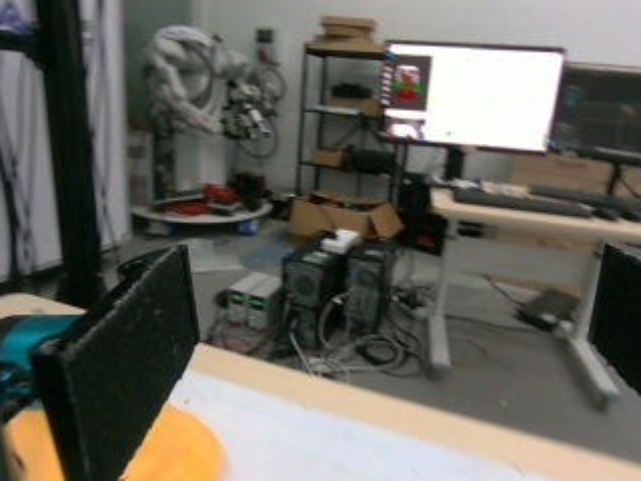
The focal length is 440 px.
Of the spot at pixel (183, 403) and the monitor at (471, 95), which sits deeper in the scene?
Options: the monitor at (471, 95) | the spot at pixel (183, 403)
the monitor at (471, 95)

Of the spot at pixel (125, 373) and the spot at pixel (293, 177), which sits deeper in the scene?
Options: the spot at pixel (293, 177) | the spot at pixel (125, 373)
the spot at pixel (293, 177)

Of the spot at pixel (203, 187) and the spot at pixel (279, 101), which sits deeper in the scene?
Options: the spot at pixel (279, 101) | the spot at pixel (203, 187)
the spot at pixel (279, 101)

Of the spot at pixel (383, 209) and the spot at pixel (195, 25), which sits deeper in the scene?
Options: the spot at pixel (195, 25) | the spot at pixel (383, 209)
the spot at pixel (195, 25)

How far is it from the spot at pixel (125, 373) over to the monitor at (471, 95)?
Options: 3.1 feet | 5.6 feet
5.6 feet

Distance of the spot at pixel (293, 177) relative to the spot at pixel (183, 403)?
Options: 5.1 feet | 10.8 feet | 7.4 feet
10.8 feet

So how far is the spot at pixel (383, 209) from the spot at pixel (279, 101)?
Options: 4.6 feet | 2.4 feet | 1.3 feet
4.6 feet

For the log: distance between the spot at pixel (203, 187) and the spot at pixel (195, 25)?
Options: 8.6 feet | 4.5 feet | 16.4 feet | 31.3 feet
4.5 feet

